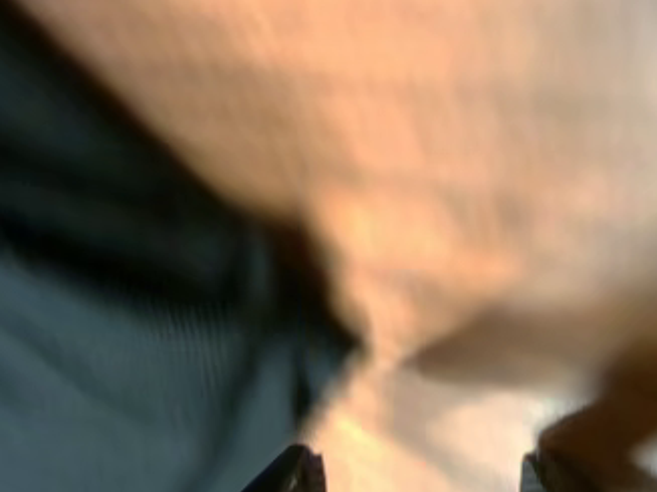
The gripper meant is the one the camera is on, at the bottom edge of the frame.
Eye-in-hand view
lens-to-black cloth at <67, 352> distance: 15.7 cm
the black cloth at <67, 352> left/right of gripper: Left
